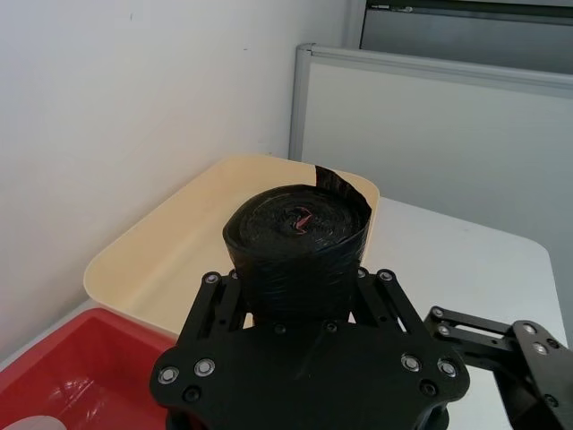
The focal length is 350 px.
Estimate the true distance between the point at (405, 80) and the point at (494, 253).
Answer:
34.3 centimetres
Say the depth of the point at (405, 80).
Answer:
64.9 centimetres
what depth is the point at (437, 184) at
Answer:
72.0 centimetres
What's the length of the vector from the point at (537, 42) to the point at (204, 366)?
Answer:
91.4 centimetres
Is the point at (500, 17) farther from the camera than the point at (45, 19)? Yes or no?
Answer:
Yes
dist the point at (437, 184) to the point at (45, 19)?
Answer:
67.5 centimetres
